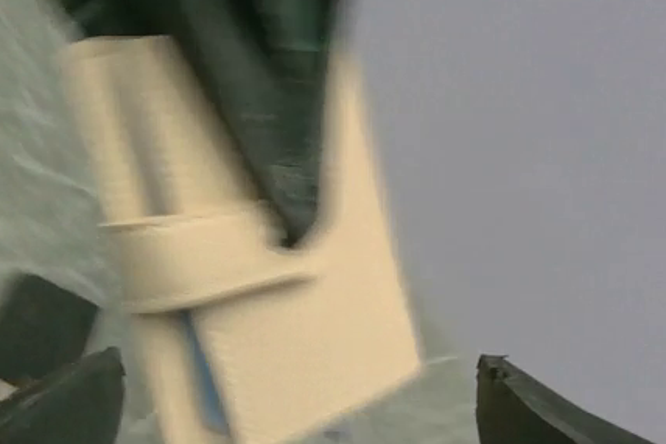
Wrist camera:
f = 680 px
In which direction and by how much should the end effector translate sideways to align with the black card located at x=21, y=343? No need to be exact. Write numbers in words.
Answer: left: one hundred sixty-six millimetres
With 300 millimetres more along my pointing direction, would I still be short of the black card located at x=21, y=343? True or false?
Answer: false
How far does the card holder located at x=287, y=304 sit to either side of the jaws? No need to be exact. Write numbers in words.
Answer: left: three millimetres
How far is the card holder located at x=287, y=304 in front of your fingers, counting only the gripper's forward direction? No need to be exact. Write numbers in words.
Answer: twenty-four millimetres
